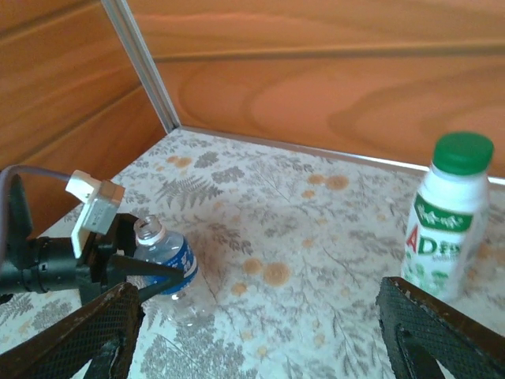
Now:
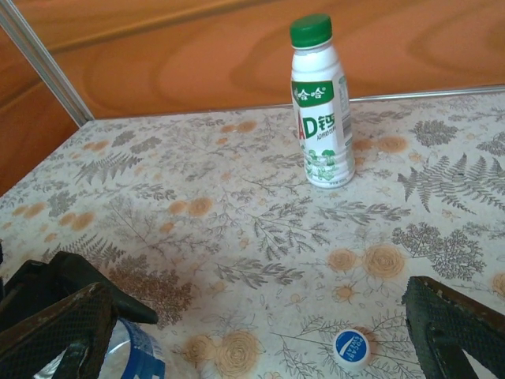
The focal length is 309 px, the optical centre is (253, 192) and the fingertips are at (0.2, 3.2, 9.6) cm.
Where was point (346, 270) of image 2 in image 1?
out of view
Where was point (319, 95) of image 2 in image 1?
[450, 223]
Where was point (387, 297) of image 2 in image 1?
out of view
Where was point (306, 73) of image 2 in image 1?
[442, 198]
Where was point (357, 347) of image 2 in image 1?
out of view
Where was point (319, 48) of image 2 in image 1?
[466, 178]
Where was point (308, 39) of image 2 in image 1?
[456, 167]
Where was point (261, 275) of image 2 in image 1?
out of view
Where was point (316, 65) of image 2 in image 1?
[458, 195]
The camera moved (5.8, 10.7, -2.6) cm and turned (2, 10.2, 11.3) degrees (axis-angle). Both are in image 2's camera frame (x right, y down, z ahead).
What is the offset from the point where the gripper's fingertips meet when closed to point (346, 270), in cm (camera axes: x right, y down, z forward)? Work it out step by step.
Match in image 1: out of view, so can't triangulate
Estimated depth: about 31.9 cm
Right of the camera = (x - centre x) * depth / focal length = (346 - 253) * 31.9 / 309 = 9.6 cm
Down from the camera = (y - centre y) * depth / focal length = (270 - 192) * 31.9 / 309 = 8.1 cm
From the fingertips = (right, down, depth) - fingertips = (9.6, 8.1, 31.9) - (0.2, 3.2, 9.6) = (9.4, 4.9, 22.3) cm
If I closed now, would that point be between the fingertips? no
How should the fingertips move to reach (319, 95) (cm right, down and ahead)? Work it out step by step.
Match in image 1: (450, 223)
Lens distortion: small
Without the rotation = (450, 223) rotated by (-2, -10.2, -11.3) degrees = (383, 200)
Parallax in y = 200 - 95 = 105 px
Pixels from centre = 200 - 192 = 8 px
Depth = (focal length * move down - pixels from centre * move ahead) / parallax = (309 * 10.7 - 8 * (-2.6)) / 105 = (3306.3 - (-20.8)) / 105 = 3327.1 / 105 = 31.7 cm
Right of the camera = (x - centre x) * depth / focal length = (319 - 253) * 31.7 / 309 = 6.8 cm
Down from the camera = (y - centre y) * depth / focal length = (95 - 192) * 31.7 / 309 = -10.0 cm
From the fingertips = (right, down, depth) - fingertips = (6.8, -10.0, 31.7) - (0.2, 3.2, 9.6) = (6.6, -13.2, 22.1) cm
If I closed now, would that point be between the fingertips? no
